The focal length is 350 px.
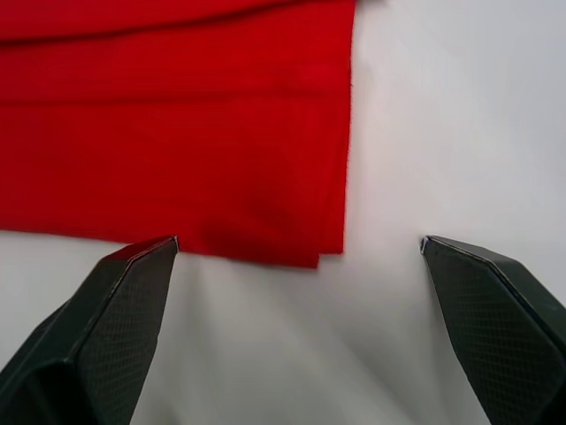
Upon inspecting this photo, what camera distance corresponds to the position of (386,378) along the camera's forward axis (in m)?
0.10

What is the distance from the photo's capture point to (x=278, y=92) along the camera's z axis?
0.396 feet

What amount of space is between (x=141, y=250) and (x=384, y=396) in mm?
75

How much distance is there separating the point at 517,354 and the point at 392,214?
1.97 inches

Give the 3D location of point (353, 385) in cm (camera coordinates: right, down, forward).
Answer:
(2.0, 4.9, 9.7)

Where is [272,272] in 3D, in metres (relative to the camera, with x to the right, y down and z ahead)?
(-0.003, 0.019, 0.108)

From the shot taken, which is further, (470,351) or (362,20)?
(362,20)

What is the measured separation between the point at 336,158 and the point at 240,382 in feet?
0.24

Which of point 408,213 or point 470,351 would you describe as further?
point 408,213

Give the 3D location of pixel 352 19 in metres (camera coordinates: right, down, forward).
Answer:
(0.024, -0.067, 0.121)

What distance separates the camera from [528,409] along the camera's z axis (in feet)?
0.20

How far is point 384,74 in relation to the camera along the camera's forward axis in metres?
0.11

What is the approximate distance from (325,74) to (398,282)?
0.07 m

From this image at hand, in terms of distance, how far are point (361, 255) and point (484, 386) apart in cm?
4.4

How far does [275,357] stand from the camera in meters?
0.10

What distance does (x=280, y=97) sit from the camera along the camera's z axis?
12.0 centimetres

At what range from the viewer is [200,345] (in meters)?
0.11

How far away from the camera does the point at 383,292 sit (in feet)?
0.33

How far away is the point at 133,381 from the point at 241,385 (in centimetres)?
4.1

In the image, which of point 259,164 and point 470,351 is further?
point 259,164

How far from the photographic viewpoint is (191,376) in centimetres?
10.6
